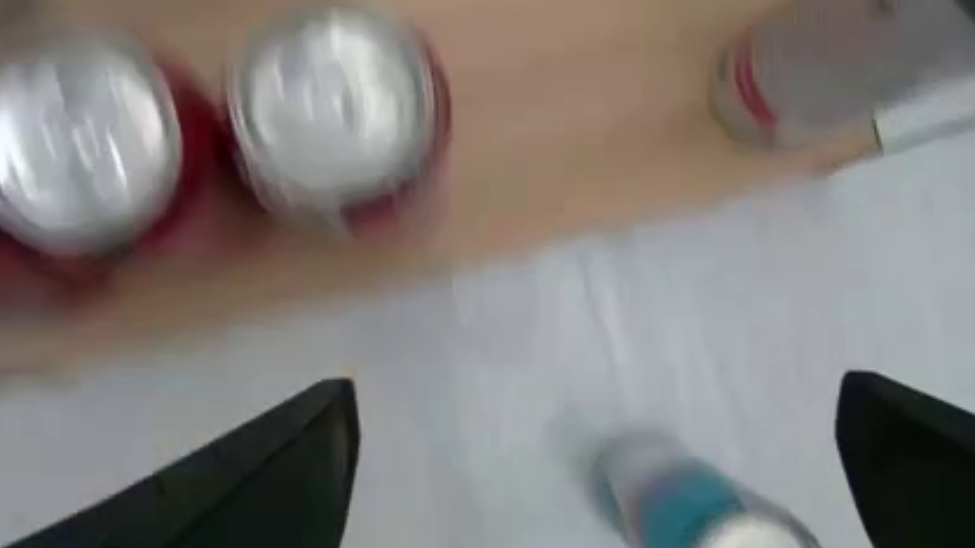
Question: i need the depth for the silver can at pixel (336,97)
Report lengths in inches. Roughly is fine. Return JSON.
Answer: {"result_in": 8}

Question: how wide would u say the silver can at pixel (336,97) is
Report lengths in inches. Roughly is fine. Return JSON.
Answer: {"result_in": 2}

